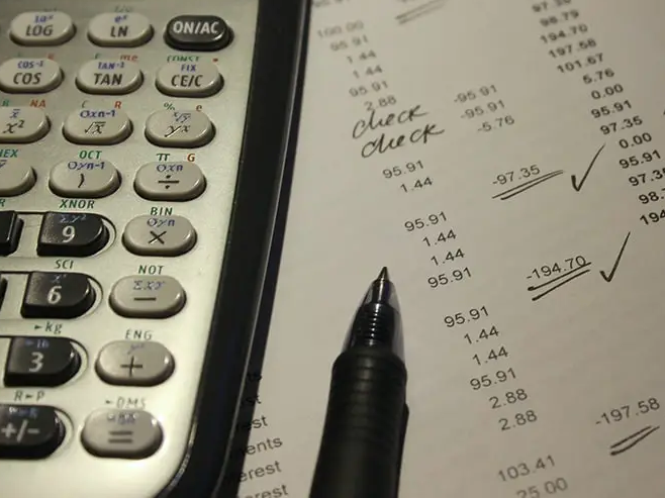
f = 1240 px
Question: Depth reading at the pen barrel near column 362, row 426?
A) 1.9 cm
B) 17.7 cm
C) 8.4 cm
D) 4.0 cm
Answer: B) 17.7 cm

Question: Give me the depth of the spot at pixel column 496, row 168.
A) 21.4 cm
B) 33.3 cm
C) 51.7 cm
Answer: A) 21.4 cm

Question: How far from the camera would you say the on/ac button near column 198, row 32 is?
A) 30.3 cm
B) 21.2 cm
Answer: B) 21.2 cm

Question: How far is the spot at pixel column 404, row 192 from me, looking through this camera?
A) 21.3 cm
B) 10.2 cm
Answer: A) 21.3 cm

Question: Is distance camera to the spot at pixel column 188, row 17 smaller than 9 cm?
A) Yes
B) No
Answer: B) No

